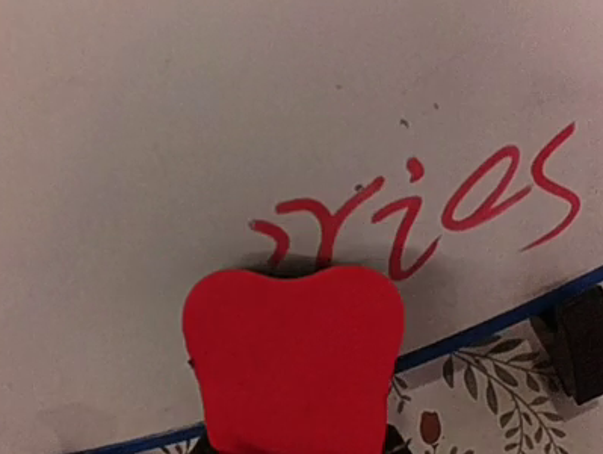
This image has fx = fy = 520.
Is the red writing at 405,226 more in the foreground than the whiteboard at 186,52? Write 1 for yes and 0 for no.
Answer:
0
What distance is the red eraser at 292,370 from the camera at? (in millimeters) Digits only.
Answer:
85
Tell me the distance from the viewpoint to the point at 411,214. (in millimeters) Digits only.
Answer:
99
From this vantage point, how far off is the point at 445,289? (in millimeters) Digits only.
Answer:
115
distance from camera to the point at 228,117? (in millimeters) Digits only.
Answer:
80
